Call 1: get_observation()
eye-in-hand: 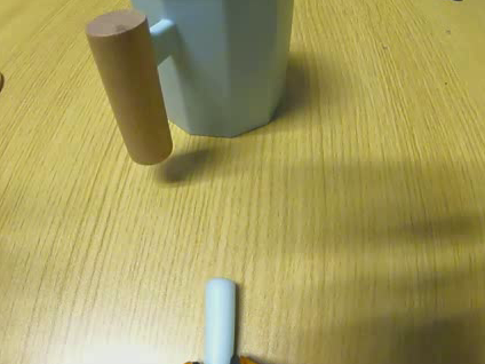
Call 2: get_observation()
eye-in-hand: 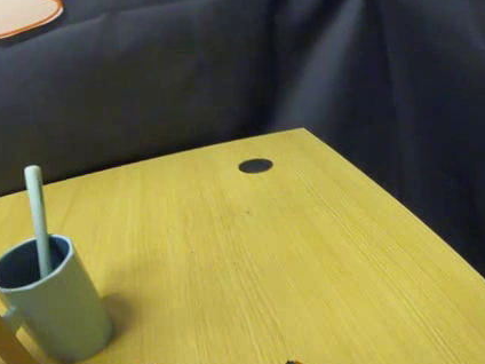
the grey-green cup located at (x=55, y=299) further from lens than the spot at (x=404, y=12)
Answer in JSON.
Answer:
{"answer": false}
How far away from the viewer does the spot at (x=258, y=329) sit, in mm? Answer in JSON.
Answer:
{"answer_mm": 280}
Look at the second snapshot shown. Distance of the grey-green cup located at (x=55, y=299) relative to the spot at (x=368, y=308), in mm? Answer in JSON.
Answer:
{"answer_mm": 253}
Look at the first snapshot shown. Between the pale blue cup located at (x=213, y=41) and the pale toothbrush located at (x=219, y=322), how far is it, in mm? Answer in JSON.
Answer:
{"answer_mm": 133}
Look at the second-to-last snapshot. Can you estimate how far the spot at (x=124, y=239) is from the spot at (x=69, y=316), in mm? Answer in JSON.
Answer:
{"answer_mm": 50}
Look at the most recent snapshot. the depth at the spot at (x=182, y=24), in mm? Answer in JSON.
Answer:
{"answer_mm": 615}
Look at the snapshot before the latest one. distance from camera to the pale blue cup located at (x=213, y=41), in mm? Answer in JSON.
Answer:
{"answer_mm": 146}
